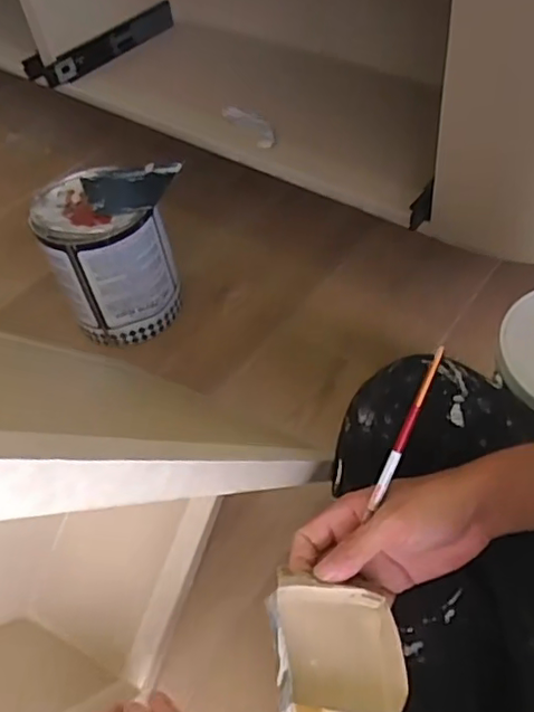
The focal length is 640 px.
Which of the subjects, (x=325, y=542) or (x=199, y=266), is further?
(x=199, y=266)

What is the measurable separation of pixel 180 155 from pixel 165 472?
878 mm

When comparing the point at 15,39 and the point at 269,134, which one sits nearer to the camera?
the point at 269,134

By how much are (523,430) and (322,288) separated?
46.4 centimetres

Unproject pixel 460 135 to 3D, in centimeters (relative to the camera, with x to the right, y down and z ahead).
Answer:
(19.3, -21.9, 61.2)

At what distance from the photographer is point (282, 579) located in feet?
1.438

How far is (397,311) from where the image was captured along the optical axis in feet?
3.103

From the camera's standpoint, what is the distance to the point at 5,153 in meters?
1.210

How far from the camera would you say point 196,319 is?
1015 millimetres

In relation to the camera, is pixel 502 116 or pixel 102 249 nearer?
pixel 502 116

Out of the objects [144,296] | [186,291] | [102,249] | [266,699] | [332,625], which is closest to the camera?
[332,625]

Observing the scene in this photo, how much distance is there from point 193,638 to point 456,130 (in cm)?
57.9

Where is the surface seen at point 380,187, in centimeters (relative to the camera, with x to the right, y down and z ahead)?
(15.1, -22.4, 82.7)

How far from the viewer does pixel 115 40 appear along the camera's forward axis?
1.085 meters

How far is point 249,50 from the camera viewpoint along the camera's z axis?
103.6 cm

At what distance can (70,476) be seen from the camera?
239mm

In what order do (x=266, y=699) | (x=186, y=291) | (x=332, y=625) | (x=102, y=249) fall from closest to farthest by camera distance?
1. (x=332, y=625)
2. (x=266, y=699)
3. (x=102, y=249)
4. (x=186, y=291)

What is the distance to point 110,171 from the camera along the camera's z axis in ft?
2.860

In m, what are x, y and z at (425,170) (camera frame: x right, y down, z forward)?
(0.223, -0.262, 0.873)

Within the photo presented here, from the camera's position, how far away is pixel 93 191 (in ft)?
2.796

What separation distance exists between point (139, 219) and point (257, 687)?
0.545m

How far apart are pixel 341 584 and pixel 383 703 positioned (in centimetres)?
7.3

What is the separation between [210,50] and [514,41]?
0.652 m
